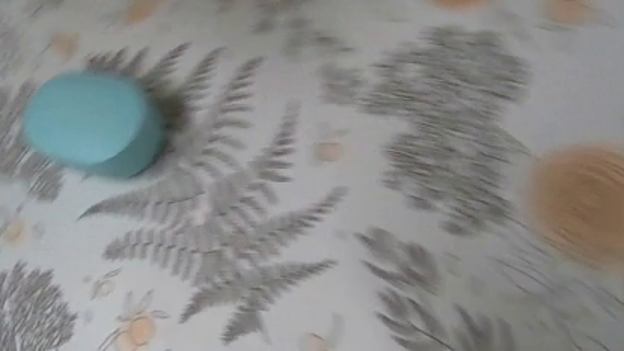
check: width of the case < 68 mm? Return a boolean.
true
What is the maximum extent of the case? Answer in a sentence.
My estimate is 61 mm.
